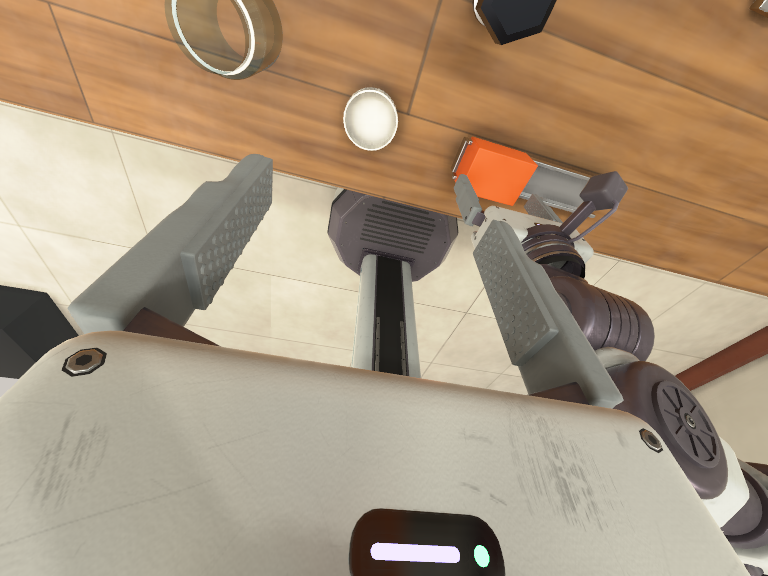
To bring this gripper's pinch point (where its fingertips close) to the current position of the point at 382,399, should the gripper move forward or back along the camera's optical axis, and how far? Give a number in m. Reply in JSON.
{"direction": "back", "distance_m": 0.095}

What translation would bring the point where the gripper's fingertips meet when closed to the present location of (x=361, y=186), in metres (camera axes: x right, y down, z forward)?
(-0.038, -0.135, 0.352)

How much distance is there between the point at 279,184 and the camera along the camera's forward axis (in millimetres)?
1277

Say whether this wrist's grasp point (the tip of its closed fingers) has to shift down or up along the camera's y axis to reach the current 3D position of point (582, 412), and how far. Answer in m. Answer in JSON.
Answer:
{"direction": "down", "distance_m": 0.061}

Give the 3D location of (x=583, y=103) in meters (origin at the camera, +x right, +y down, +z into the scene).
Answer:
(0.280, -0.259, 0.408)

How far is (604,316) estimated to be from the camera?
20.0 cm

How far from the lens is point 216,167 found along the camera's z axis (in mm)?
1227

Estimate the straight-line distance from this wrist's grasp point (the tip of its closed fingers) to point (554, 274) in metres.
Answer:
0.190

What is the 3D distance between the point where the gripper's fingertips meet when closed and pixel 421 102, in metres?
0.352

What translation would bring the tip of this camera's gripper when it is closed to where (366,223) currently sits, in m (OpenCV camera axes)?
(-0.068, -0.212, 0.981)

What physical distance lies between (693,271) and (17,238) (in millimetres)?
2673

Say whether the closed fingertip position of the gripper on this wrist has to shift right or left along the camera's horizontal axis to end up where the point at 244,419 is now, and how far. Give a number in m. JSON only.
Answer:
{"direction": "left", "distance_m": 0.019}

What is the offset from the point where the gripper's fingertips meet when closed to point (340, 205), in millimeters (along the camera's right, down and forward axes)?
(-166, -278, 971)

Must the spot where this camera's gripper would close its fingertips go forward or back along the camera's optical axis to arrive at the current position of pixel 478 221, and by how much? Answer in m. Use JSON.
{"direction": "forward", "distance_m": 0.191}

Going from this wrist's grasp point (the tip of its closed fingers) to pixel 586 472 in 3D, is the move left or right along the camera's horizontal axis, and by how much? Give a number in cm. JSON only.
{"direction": "right", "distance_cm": 3.3}

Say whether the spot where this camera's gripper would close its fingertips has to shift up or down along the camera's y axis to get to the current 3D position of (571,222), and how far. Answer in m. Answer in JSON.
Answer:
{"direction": "up", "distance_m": 0.025}

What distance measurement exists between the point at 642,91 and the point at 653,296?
1864 mm

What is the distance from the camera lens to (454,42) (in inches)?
14.33

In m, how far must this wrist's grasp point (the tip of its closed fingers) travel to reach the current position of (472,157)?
0.321

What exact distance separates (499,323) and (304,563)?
106mm
